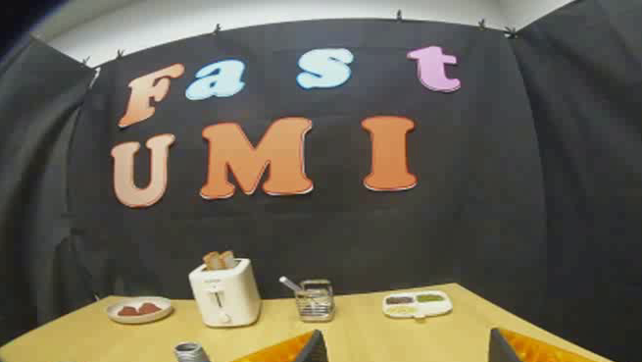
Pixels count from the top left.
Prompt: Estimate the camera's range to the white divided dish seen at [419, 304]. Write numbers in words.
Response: sixty-six centimetres

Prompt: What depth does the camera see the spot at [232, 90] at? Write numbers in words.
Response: one hundred three centimetres

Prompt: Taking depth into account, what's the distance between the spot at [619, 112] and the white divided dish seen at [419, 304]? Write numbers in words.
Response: eighty-five centimetres

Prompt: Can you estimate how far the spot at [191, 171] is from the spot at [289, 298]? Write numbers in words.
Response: fifty-six centimetres

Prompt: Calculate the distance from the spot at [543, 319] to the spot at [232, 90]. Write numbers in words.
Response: one hundred forty-three centimetres

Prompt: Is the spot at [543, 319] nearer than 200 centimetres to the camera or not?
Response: yes

